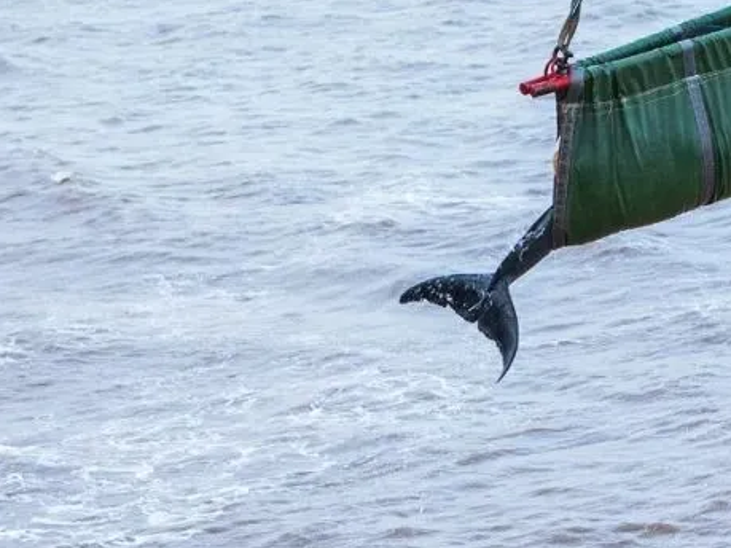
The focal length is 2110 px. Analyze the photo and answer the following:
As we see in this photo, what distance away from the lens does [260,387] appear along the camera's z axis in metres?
22.7

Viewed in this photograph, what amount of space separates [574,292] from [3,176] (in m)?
11.4

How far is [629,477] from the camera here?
63.4 ft

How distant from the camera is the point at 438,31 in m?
43.0

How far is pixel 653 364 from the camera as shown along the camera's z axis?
22.7 meters

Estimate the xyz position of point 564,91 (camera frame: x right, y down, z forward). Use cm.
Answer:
(86, -79, 916)

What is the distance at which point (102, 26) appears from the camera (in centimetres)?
4625

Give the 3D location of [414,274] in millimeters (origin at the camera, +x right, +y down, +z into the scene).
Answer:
(627, 11, 26795)

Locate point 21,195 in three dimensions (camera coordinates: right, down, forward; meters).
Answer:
(-5.24, -1.20, 32.26)

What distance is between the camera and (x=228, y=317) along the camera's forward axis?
25.5 m

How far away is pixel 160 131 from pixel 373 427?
1621cm

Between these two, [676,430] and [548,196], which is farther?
[548,196]

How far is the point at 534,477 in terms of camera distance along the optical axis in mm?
19543

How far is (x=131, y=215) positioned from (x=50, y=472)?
10390 millimetres

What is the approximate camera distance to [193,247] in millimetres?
28844

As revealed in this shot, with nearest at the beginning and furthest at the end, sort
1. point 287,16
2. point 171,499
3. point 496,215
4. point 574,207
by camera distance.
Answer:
point 574,207 < point 171,499 < point 496,215 < point 287,16

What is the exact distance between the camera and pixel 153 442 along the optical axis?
21.2 metres

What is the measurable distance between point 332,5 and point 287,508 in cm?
2854

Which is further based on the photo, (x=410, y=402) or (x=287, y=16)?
(x=287, y=16)

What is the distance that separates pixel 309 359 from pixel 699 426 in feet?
16.5

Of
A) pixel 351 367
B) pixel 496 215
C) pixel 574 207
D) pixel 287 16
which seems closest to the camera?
pixel 574 207

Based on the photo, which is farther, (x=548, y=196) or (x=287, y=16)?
(x=287, y=16)

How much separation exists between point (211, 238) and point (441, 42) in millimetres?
13943
